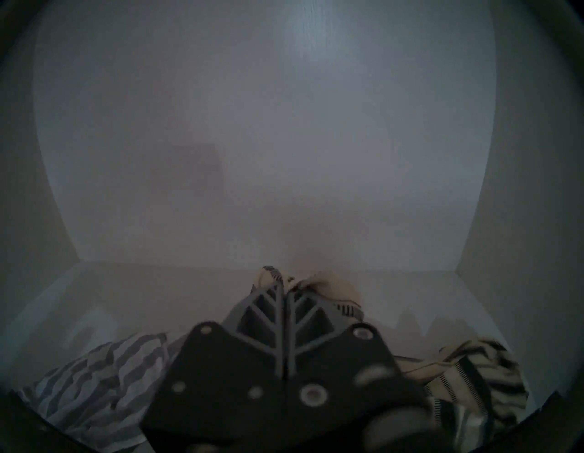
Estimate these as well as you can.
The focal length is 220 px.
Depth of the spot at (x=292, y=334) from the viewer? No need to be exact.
Somewhere near 8 cm.
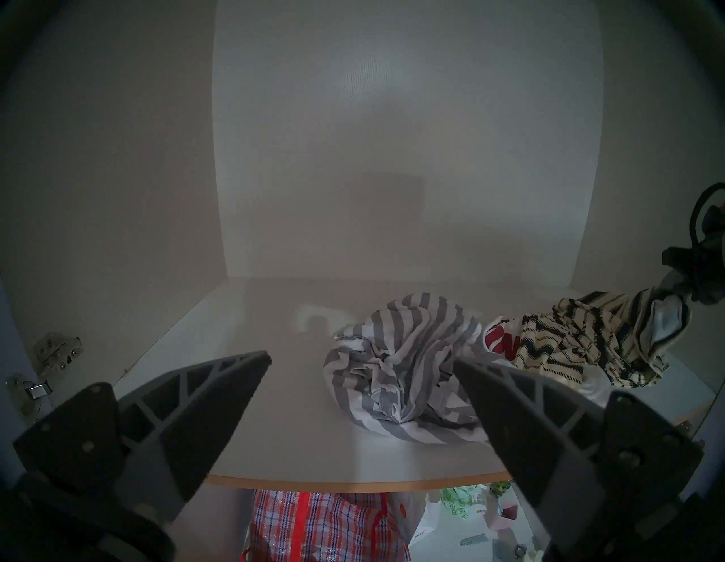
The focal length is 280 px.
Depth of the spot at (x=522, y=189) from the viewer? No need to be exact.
Somewhere near 65 cm.
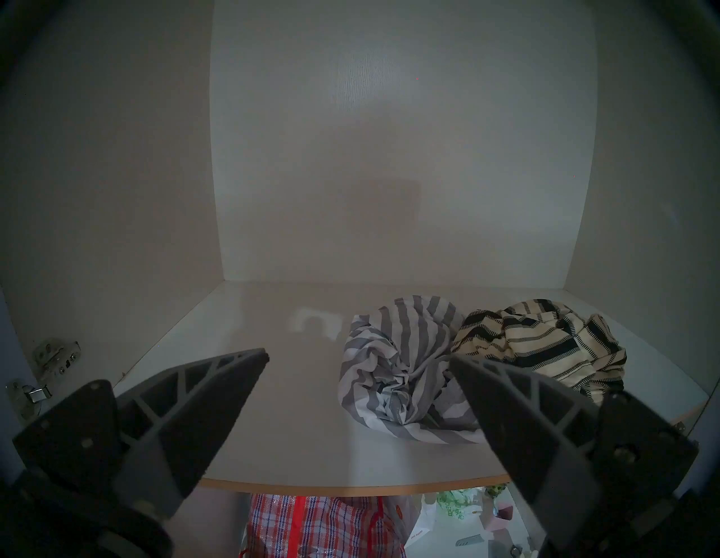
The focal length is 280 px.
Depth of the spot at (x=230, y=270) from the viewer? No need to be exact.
Somewhere near 69 cm.
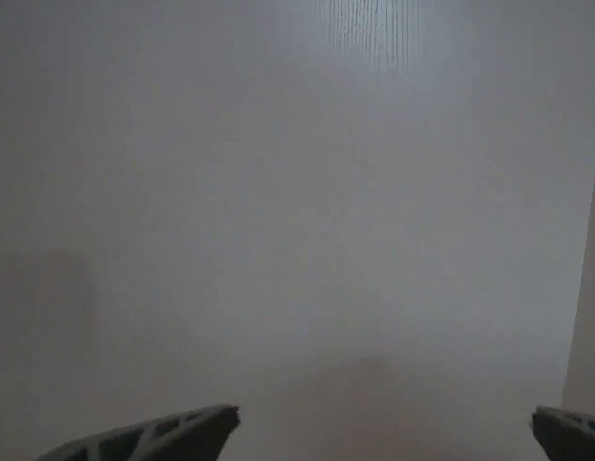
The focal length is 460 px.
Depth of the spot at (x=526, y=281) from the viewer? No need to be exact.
Somewhere near 40 cm.
